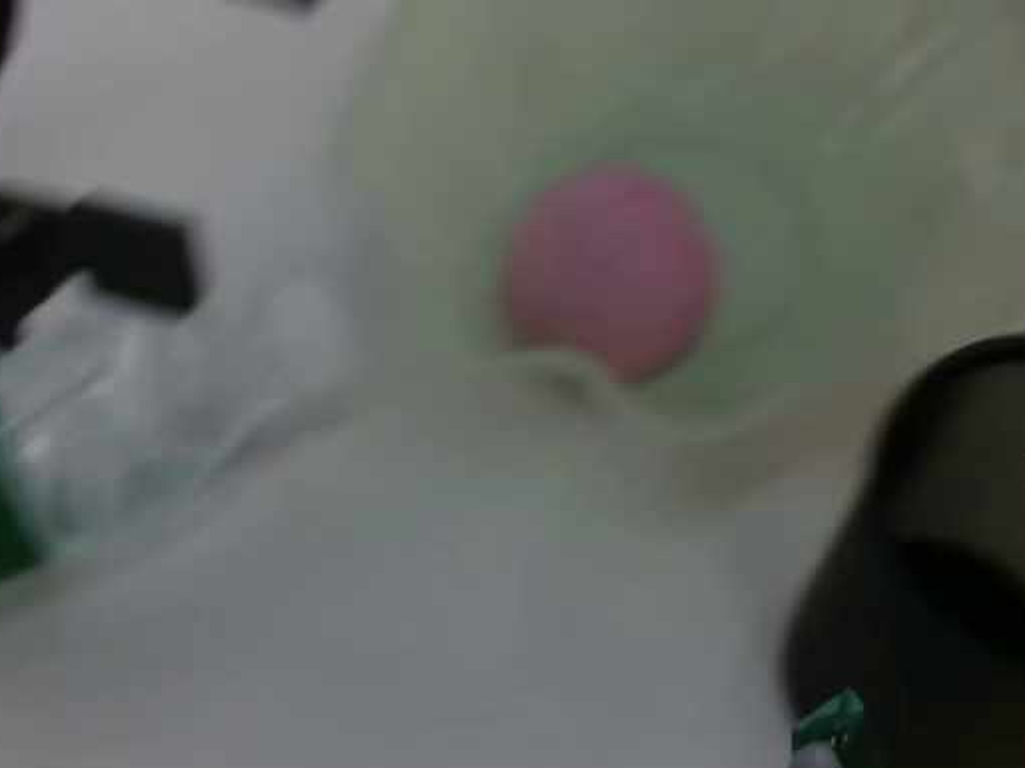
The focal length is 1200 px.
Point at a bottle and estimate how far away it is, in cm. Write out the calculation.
Location: (54, 447)
Edges: (65, 326), (146, 525)
Size in pixels = √((146 - 65)² + (525 - 326)²) = 215 px
True size ≈ 6.0 cm
Depth = focal length · true size / size in pixels = 1200 · 6.0 / 215 = 33.5 cm
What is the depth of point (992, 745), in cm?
27.0
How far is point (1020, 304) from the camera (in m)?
0.39
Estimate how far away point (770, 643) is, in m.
0.34
